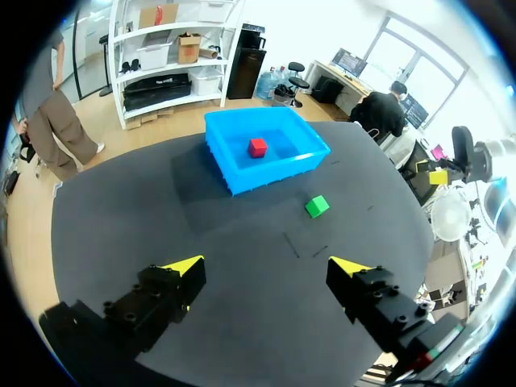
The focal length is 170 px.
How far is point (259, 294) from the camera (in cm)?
22.5
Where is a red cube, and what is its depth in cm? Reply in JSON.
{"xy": [256, 149], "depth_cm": 33.5}
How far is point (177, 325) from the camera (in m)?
0.17
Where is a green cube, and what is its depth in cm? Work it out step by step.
Pixel: (318, 205)
Opposite edges: (308, 212), (325, 200)
Span in pixels = √((325 - 308)² + (212 - 200)²) = 21 px
Actual span ≈ 4.1 cm
Depth = focal length × actual span / span in pixels = 170 × 4.1 / 21 = 33.2 cm
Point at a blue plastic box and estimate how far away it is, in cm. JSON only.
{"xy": [296, 151], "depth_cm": 41.2}
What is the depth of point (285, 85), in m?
1.84
